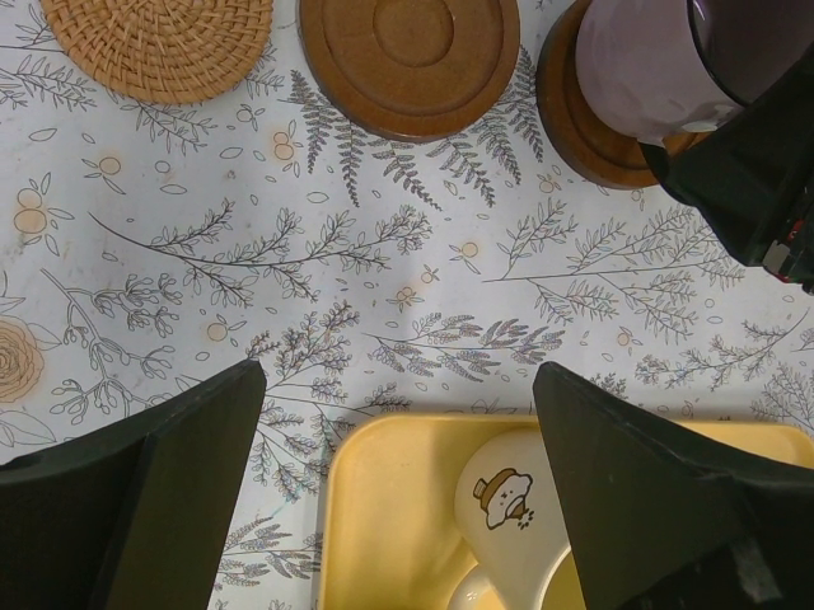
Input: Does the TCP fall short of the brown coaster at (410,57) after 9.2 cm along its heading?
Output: Yes
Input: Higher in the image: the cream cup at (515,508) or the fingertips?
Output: The fingertips
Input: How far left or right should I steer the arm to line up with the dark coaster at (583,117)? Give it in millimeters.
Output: 95 mm to the right
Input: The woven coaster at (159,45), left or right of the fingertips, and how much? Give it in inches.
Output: 4.2 in to the left
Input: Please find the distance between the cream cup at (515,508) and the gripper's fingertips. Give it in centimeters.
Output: Approximately 10.2 cm
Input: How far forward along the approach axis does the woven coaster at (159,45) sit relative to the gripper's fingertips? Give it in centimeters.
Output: Approximately 15.0 cm
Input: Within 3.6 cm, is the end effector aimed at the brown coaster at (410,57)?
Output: Yes
